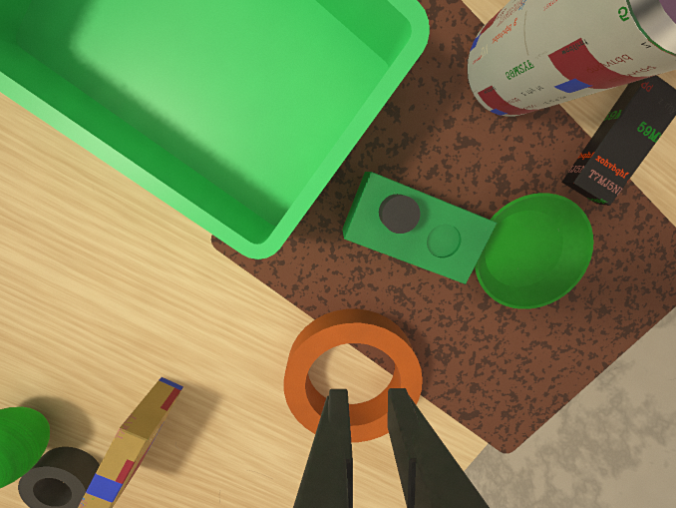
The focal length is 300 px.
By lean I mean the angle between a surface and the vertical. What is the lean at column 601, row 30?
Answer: 0 deg
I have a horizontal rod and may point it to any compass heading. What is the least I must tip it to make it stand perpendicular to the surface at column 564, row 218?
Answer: 48 deg
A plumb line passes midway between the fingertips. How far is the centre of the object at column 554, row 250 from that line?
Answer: 14.2 cm
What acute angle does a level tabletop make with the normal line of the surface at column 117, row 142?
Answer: 0 deg
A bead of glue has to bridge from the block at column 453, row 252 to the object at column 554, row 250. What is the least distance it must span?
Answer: 0.5 cm
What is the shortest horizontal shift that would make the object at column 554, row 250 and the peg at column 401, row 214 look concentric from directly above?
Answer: 11.5 cm
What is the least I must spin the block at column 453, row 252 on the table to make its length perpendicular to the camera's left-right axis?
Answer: 64 deg
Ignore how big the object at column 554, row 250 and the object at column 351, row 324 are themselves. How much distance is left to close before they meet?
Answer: 7.1 cm
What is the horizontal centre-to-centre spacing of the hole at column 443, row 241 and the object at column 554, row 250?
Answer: 7.9 cm
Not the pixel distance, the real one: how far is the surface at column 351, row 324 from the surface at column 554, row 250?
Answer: 17.2 cm
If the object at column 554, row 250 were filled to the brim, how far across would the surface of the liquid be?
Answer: 8.6 cm
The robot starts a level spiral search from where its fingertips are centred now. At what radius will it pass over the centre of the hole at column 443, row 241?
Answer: 6.9 cm
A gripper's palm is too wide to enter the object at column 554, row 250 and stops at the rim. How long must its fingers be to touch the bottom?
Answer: 1.2 cm
